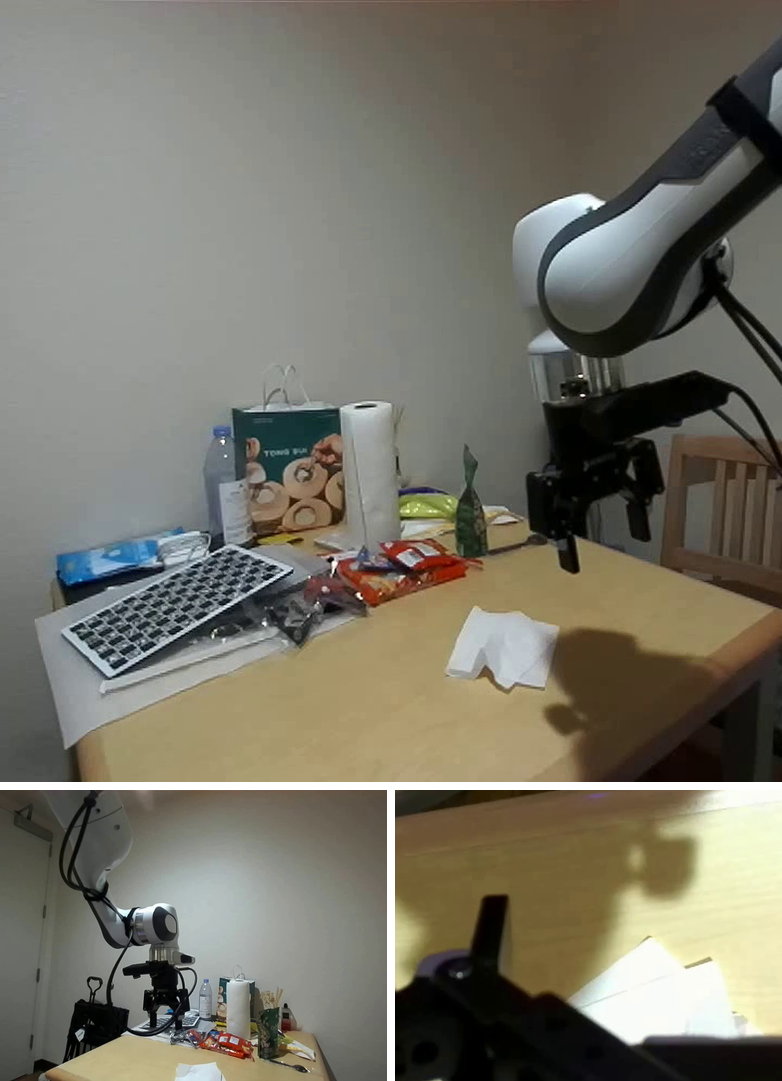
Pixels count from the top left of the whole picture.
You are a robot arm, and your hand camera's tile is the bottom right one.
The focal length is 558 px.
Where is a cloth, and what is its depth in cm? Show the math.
Position in the image: (659, 1002)
Opposite edges: (570, 996), (723, 984)
Size in the image = sqrt((723 - 570)^2 + (996 - 984)^2) = 153 px
Actual size: about 11.0 cm
Depth = focal length * actual size / size in the image = 558 * 11.0 / 153 = 40.1 cm
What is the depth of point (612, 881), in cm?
38.4
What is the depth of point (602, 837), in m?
0.38
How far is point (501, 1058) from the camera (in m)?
0.10
